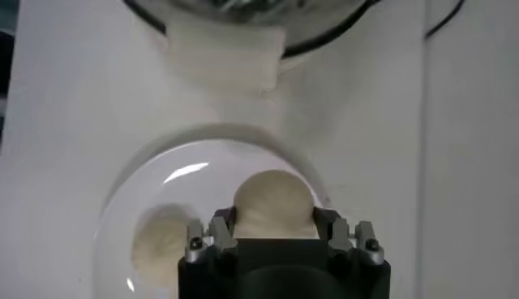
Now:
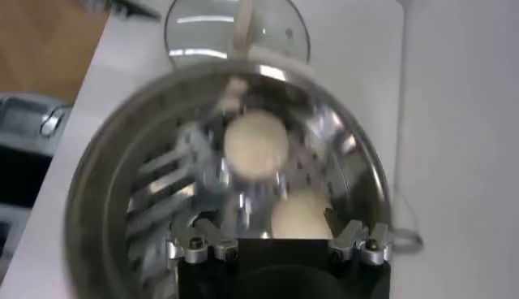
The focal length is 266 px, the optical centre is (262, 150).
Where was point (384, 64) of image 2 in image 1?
out of view
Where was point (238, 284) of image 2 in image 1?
on the gripper
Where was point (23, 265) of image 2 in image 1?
[33, 73]
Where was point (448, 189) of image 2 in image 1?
out of view
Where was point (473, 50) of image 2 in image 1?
out of view
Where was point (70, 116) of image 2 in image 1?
out of view
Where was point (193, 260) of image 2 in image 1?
on the gripper
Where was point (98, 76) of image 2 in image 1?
out of view
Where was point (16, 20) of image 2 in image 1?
out of view
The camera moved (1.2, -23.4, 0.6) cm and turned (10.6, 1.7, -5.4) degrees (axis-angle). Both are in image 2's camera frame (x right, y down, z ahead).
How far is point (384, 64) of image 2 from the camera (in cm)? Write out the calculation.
Same point in image 1: out of view, so can't triangulate
Estimated depth ≈ 57.4 cm
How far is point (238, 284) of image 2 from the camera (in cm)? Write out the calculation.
Same point in image 1: it moves with the camera, so can't triangulate
Estimated depth ≈ 12.5 cm
